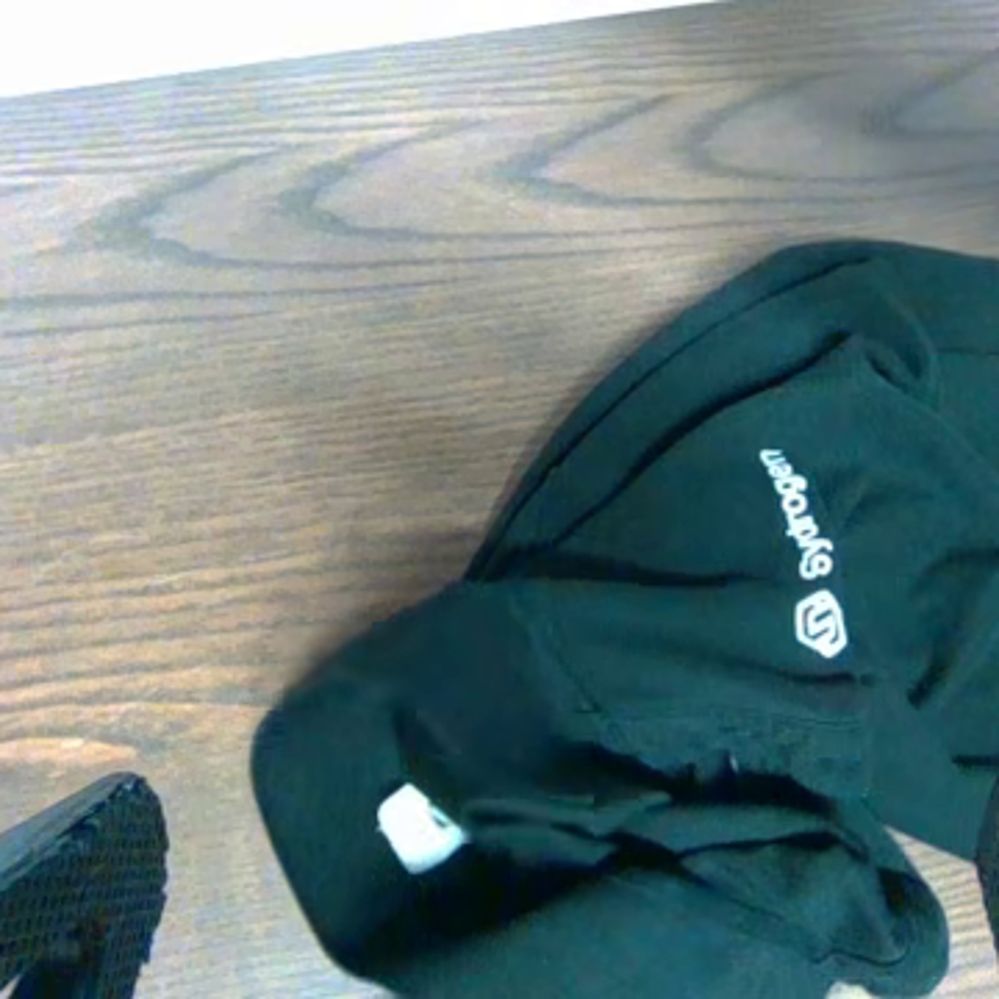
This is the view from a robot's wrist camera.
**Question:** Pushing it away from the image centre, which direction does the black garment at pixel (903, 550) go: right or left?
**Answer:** right

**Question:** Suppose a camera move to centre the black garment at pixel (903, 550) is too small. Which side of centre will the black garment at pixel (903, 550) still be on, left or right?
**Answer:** right

